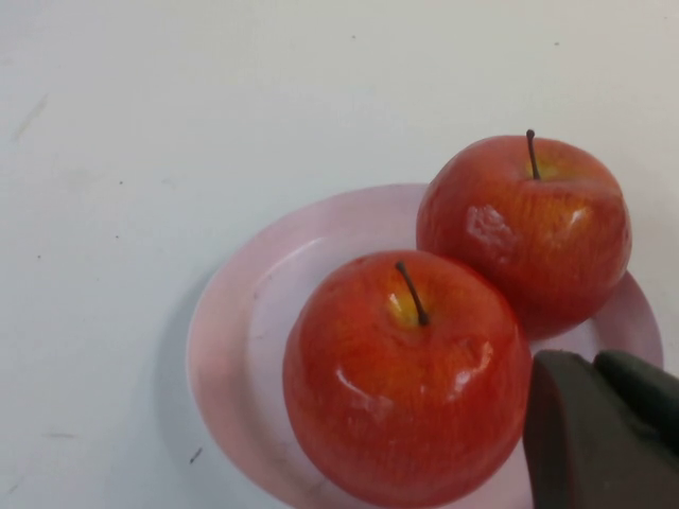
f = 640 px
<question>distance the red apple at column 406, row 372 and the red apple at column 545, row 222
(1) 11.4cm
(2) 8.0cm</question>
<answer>(2) 8.0cm</answer>
